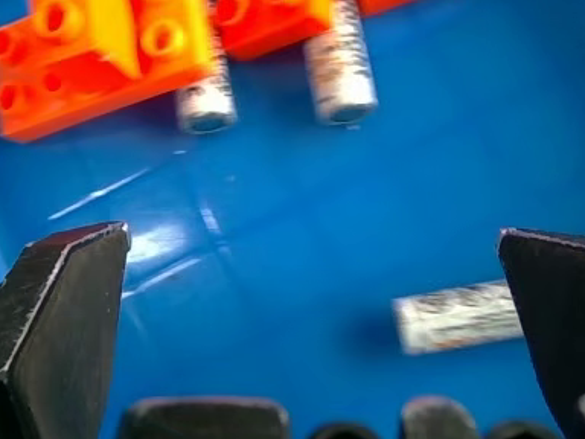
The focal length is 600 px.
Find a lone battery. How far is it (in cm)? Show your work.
Pixel: (457, 317)
Edge pixels: (452, 289), (462, 346)
Apparent span = sqrt((462 - 452)^2 + (346 - 289)^2) = 58 px
Real span ≈ 1.3 cm
Depth = focal length * real span / apparent span = 600 * 1.3 / 58 = 13.4 cm
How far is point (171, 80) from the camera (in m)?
0.14
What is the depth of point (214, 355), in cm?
15.1
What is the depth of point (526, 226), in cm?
15.0
